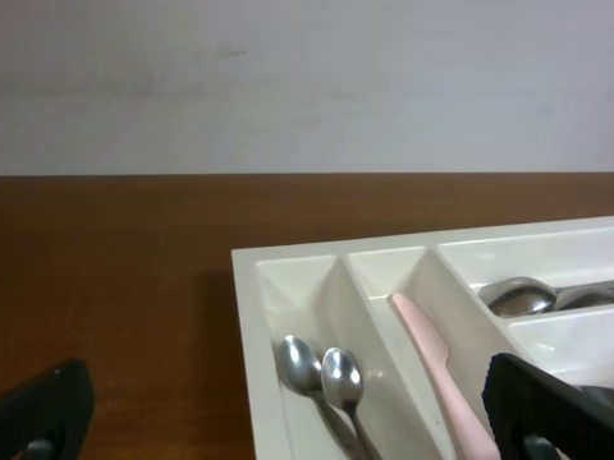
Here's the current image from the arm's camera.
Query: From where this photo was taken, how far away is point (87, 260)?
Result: 41.3 cm
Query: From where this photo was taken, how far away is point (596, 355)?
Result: 31.8 cm
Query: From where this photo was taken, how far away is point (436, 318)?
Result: 34.9 cm
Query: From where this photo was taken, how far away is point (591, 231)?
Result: 40.5 cm
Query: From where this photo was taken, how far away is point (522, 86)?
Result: 58.6 cm
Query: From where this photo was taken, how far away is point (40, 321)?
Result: 33.6 cm
